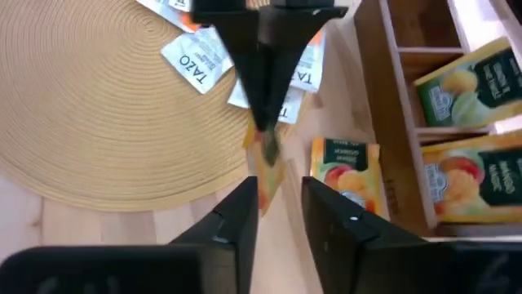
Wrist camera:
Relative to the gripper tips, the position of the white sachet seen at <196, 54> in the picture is higher.
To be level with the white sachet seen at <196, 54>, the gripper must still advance 18.4 cm.
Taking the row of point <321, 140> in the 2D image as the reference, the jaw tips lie below it.
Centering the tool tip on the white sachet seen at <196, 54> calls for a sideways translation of 7.2 cm to the left.
